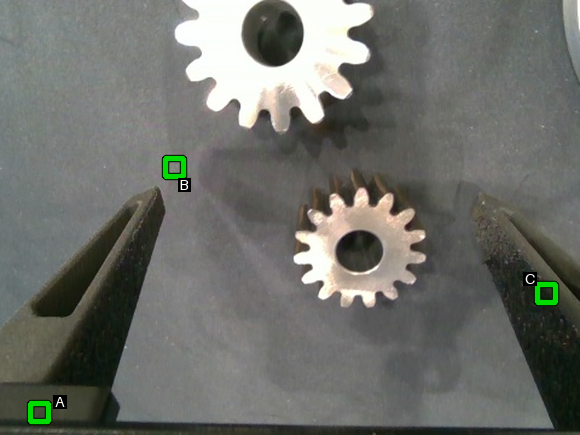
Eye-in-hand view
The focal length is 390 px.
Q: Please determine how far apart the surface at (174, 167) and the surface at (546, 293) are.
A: ~4.8 in
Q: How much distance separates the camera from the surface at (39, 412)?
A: ~2.3 in
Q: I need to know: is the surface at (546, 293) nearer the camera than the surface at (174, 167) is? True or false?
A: true
